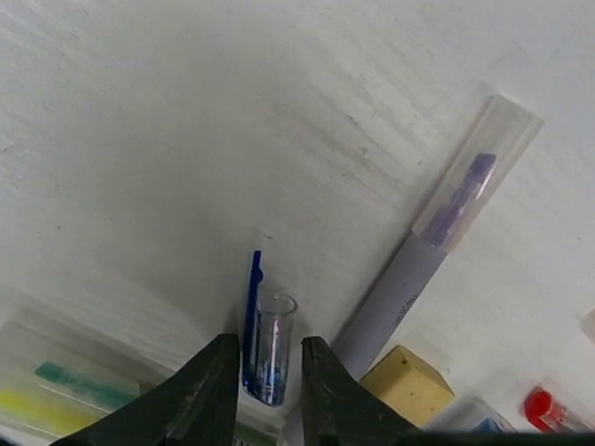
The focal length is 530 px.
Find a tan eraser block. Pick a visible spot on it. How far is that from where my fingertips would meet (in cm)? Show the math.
Where the fingertips would meet: at (267, 343), depth ≈ 14.9 cm
Tan eraser block: at (404, 384), depth ≈ 15.5 cm
Ahead = object depth - fingertip depth = 15.5 - 14.9 = 0.6 cm
Right of the fingertips ≈ 4.0 cm
Down from the fingertips ≈ 1.3 cm
Distance = √(ahead² + right² + down²) = √(0.6² + 4.0² + 1.3²) = 4.2 cm
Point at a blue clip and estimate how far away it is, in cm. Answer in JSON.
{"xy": [251, 319], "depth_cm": 14.3}
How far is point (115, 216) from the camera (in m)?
0.122
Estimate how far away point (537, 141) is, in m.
0.135
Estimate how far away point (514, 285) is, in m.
0.159
